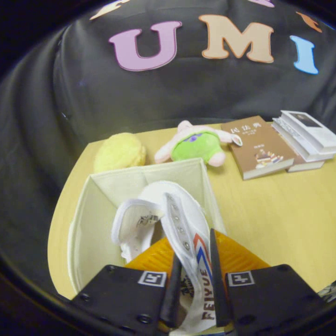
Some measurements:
Operator: the camera and the open cream fabric storage box seen at [95, 206] more than 13 cm apart? Yes or no?
Robot: Yes.
Operator: camera to the point at [161, 86] distance pls
Use centimetres.
Robot: 62.1
Operator: Please verify whether the lens is less than 20 cm from the brown book seen at [260, 147]. Yes or no?
Robot: No.
Operator: Tell me the distance between the point at [294, 89] and the open cream fabric storage box seen at [95, 206]. Use centimetres.
Robot: 100.8
Operator: Please identify which of the yellow plush seen at [119, 152] and the point at [294, 89] is nearest the camera.
Robot: yellow plush seen at [119, 152]
